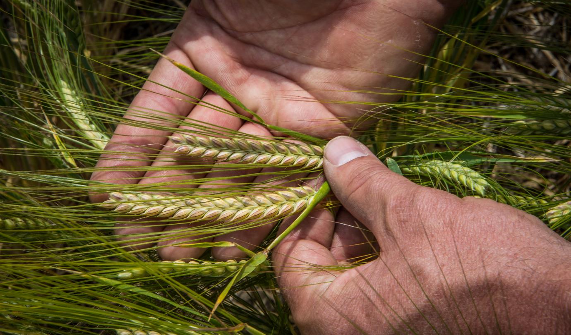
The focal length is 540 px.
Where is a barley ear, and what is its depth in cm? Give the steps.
Pixel: (249, 151)
Endpoints: (172, 141), (322, 158)
Span in the image = sqrt((322 - 172)^2 + (158 - 141)^2) = 151 px
True span ≈ 6.3 cm
Distance from the camera = focal length * true span / span in the image = 540 * 6.3 / 151 = 22.5 cm
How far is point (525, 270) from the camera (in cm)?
17.2
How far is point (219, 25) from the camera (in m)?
0.263
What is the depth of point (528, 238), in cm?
17.7
